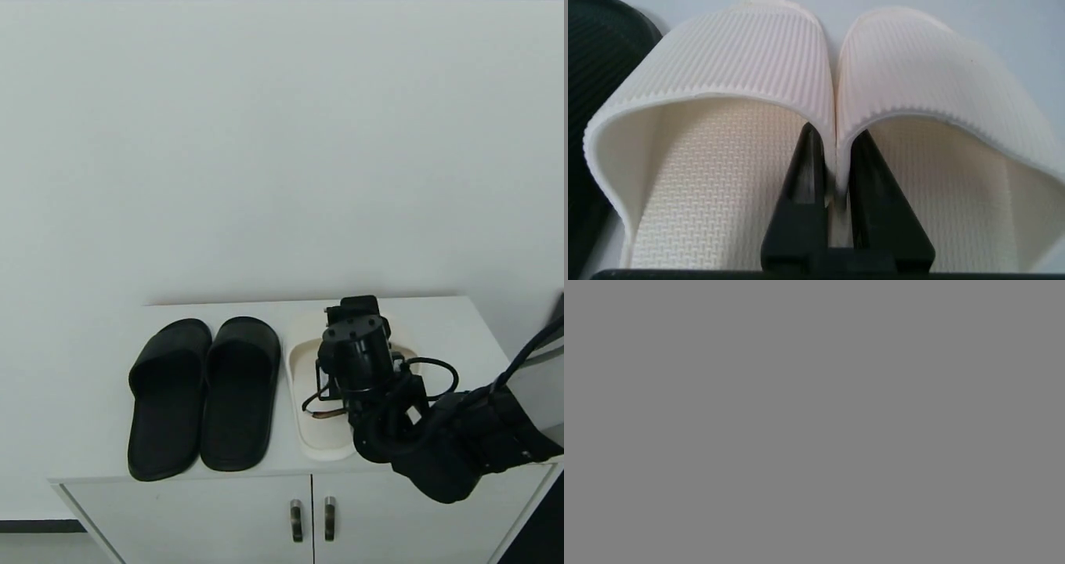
lens-to-pixel 1019,26 distance (centimeters):
20.2
the black slipper at 599,46 to pixel 744,132 straight line (centimeters):
11.2
3D dist pixel 594,93 to pixel 627,42 (centimeters):
5.2
the black slipper at 599,46 distance from lens (centimeters):
15.7
less depth (pixel 627,42 vs pixel 930,150):
pixel 930,150
